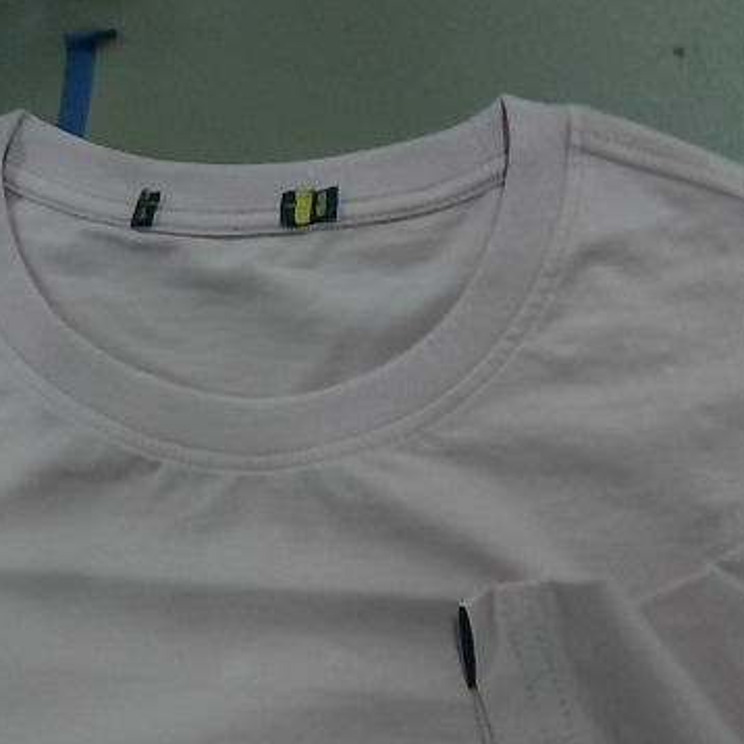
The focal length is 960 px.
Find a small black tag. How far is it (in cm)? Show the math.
Position in the image: (304, 208)
Endpoints: (280, 209), (336, 206)
Size in the image = sqrt((336 - 280)**2 + (209 - 206)**2) = 56 px
Actual size ~ 1.7 cm
Distance = focal length * actual size / size in the image = 960 * 1.7 / 56 = 29.1 cm
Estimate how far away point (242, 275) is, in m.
0.28
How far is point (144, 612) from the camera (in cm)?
25.0
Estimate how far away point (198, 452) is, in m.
0.26
